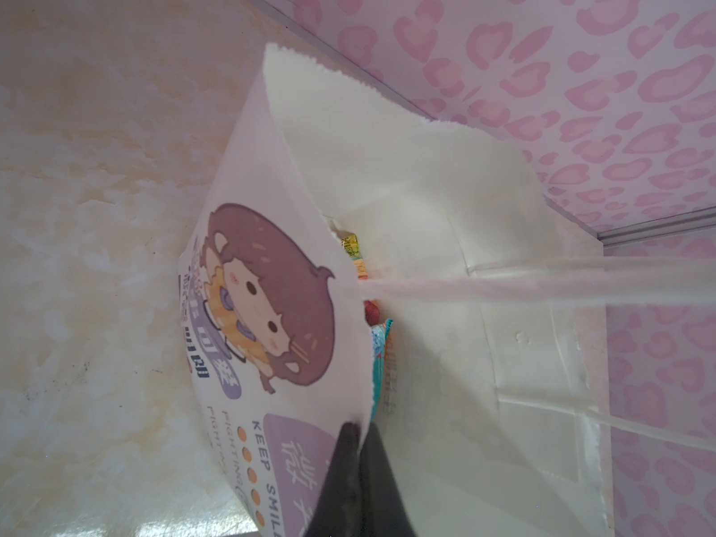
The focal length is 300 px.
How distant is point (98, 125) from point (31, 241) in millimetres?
115

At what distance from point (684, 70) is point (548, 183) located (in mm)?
264

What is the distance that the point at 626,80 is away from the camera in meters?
0.429

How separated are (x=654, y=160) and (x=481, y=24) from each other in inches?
16.98

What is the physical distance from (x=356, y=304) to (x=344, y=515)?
4.1 cm

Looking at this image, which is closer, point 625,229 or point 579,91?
point 579,91

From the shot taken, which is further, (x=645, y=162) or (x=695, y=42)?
(x=645, y=162)

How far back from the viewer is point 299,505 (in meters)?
0.117

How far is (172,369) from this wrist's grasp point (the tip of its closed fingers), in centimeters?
26.4

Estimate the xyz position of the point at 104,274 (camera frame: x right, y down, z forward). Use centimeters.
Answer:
(-23.0, 0.4, 27.2)

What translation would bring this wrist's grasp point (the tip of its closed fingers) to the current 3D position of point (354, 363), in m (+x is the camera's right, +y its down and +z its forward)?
(0.000, -0.027, -0.013)

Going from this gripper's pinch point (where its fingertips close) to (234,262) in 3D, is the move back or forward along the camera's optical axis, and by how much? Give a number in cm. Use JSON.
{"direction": "forward", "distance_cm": 2.2}

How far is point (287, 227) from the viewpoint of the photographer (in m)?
0.088

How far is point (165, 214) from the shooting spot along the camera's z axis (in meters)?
0.301

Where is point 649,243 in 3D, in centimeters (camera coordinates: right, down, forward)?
(71.7, -5.8, 73.8)

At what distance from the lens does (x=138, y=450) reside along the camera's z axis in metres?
0.266

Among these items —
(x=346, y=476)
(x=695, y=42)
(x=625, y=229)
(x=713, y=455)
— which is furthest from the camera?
(x=625, y=229)

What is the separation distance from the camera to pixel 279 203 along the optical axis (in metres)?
0.088

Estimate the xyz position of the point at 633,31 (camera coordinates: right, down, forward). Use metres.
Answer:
(0.343, -0.275, 0.373)

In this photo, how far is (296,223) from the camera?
8.5 centimetres

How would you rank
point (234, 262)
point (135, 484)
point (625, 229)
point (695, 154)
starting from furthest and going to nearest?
point (625, 229), point (695, 154), point (135, 484), point (234, 262)

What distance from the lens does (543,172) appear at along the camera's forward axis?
2.067ft

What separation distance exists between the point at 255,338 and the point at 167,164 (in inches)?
10.95

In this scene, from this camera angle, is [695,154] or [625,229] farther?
[625,229]

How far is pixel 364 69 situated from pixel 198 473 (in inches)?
21.23

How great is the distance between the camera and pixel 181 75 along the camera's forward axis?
0.328m

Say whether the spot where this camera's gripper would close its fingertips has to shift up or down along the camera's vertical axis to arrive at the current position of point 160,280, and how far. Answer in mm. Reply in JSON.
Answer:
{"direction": "up", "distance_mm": 40}
